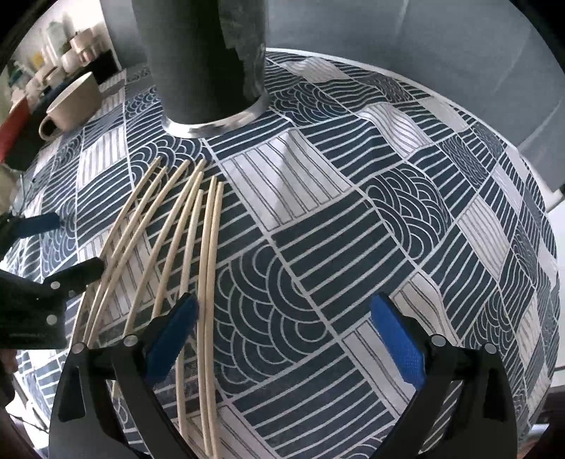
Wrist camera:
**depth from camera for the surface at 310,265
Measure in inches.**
5.1in.

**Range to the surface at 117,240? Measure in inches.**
5.2in.

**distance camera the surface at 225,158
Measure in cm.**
16.3cm.

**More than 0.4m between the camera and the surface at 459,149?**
Nope.

